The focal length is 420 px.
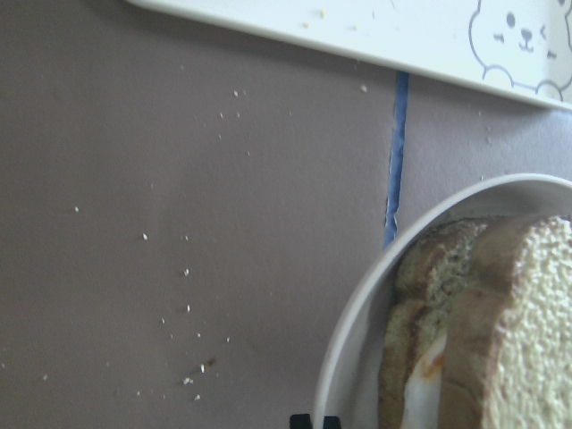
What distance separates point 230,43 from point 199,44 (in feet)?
0.056

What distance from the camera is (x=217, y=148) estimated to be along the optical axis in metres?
0.230

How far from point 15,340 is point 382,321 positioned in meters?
0.170

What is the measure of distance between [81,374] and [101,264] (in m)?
0.054

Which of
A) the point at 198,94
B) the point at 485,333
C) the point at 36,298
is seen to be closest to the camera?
the point at 485,333

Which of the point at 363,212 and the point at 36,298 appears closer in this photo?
the point at 36,298

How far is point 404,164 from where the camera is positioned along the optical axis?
27.7 cm

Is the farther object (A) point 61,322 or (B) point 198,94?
(B) point 198,94

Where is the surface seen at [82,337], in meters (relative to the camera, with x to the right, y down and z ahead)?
(-0.101, 0.060, 0.205)

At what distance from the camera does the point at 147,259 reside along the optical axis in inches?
8.53

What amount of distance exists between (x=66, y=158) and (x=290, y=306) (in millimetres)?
144

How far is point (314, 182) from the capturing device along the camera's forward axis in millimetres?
252

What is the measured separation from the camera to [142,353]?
21.6 cm

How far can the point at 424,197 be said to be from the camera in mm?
284

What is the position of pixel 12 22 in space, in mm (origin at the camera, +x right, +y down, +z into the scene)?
(-129, -91, 193)

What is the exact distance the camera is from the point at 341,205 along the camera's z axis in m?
0.260

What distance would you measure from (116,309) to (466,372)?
164 millimetres

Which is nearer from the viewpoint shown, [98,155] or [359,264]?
[98,155]

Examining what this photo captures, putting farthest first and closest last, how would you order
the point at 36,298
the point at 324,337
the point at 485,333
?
the point at 324,337 > the point at 36,298 > the point at 485,333

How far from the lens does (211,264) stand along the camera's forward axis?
22.9 cm

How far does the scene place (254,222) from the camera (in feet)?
0.782

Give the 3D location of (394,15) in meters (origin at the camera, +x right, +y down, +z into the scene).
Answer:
(0.071, -0.132, 0.271)

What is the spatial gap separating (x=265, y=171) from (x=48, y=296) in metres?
0.128
